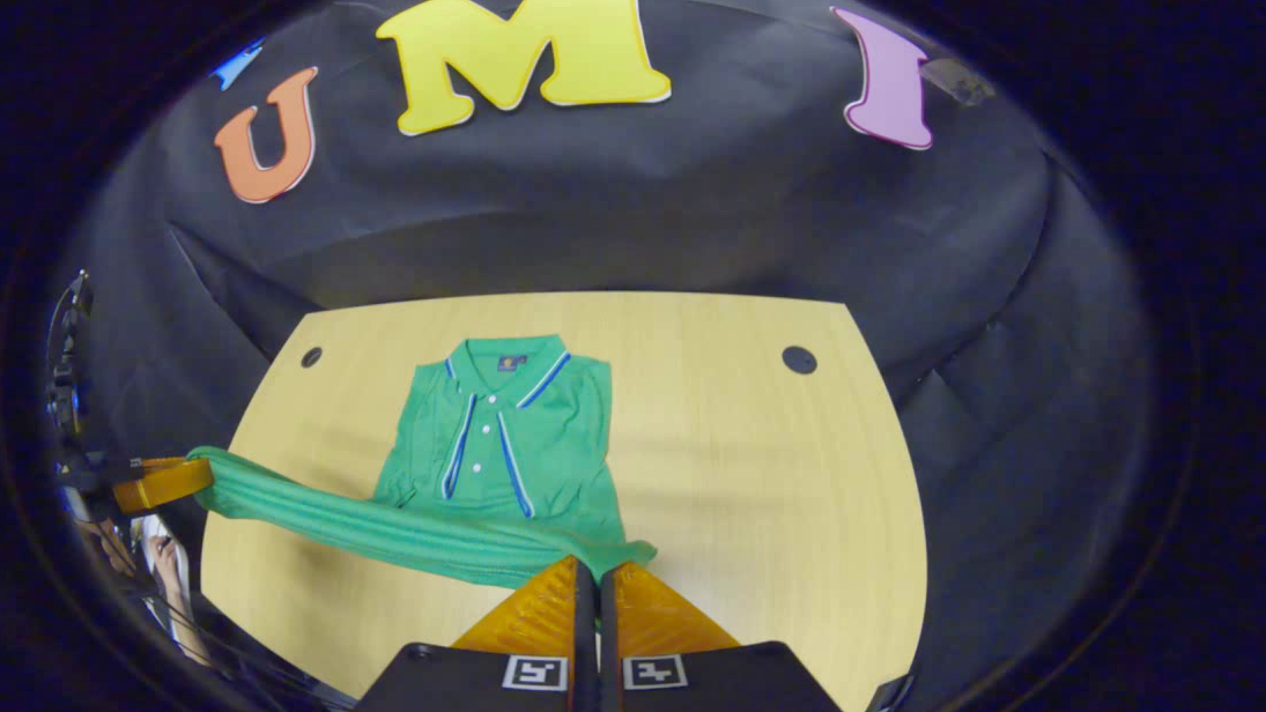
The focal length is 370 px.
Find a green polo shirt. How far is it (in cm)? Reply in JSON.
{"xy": [494, 491], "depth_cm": 39.2}
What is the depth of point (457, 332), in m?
0.57
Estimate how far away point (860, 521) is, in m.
0.33
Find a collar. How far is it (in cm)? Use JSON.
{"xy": [546, 353], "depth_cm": 51.7}
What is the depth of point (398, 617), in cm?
29.6
